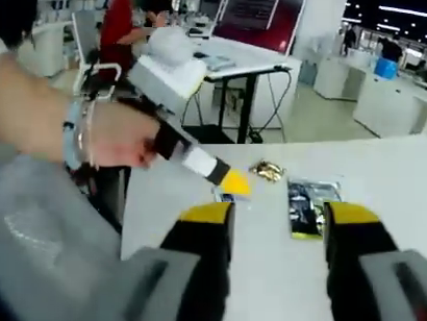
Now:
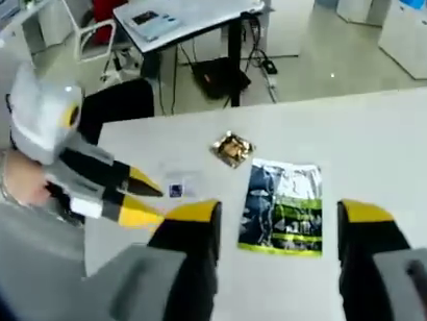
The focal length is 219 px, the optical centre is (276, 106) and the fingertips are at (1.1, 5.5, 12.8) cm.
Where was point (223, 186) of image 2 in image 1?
[266, 194]
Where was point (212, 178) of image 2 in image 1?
[256, 190]
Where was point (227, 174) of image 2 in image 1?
[268, 187]
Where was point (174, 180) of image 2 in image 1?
[223, 190]
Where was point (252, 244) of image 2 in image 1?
[302, 232]
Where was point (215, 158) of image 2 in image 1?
[255, 176]
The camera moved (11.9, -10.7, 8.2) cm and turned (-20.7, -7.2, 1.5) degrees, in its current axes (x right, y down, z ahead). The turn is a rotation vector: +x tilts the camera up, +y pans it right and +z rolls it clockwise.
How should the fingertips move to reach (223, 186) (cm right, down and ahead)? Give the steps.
In image 1: (266, 194)
Lens distortion: small
Without the rotation = (266, 194) rotated by (20.7, 7.2, -1.5) degrees = (295, 110)
Parallax in y = 110 − 186 = -76 px
Pixels from centre = 110 − 106 = 4 px
Depth = (focal length × move down − pixels from centre × move ahead) ÷ parallax = (219 × (-10.7) − 4 × 8.2) ÷ (-76) = (-2343.3 − 32.8) ÷ (-76) = -2376.1 ÷ (-76) = 31.3 cm
Right of the camera ≈ -8.0 cm
Down from the camera ≈ 12.2 cm
Offset = (right, down, depth) − fingertips = (-8.0, 12.2, 31.3) − (1.1, 5.5, 12.8) = (-9.1, 6.7, 18.5) cm
If I closed now, would that point be between the fingertips? no
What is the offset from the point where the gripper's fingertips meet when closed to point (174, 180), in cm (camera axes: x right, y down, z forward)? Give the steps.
In image 1: (223, 190)
Lens distortion: too large to triangulate
Depth ≈ 30.7 cm
Right of the camera ≈ -16.2 cm
Down from the camera ≈ 11.9 cm
Offset = (right, down, depth) − fingertips = (-16.2, 11.9, 30.7) − (1.1, 5.5, 12.8) = (-17.3, 6.4, 17.9) cm
If I closed now, would that point be between the fingertips? no
